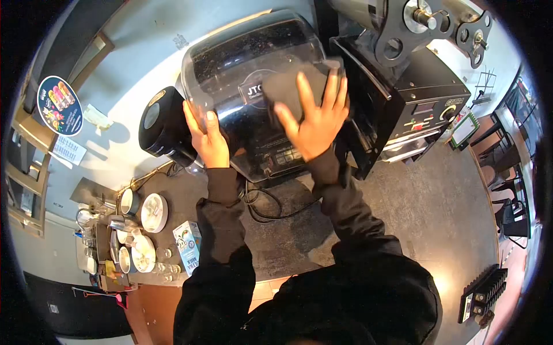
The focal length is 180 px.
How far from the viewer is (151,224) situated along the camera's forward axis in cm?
64.4

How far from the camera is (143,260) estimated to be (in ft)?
1.882

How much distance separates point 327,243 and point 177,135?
1.659 feet

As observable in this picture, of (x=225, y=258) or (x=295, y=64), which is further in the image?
(x=225, y=258)

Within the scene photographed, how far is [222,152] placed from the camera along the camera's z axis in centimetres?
30.1

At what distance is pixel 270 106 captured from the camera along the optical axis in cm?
26.7

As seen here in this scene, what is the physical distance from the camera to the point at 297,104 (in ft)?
0.847

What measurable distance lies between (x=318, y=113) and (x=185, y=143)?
28.9 centimetres

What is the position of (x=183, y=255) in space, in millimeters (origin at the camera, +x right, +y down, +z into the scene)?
(-337, 277, 538)

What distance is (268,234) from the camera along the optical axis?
1.805 ft

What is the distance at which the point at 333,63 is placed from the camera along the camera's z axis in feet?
0.710

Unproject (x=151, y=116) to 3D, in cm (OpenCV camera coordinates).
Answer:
(-27.0, -13.6, 29.3)

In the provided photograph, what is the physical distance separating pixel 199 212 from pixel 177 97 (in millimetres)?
248

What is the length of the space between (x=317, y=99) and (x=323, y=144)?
0.081 meters

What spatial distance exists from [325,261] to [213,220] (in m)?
0.382

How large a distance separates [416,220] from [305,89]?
535mm

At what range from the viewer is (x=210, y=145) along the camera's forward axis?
0.288 meters

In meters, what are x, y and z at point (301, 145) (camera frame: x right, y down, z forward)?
(0.042, -0.058, 0.298)

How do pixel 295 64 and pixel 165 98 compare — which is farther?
pixel 165 98

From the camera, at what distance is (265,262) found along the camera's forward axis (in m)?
0.522
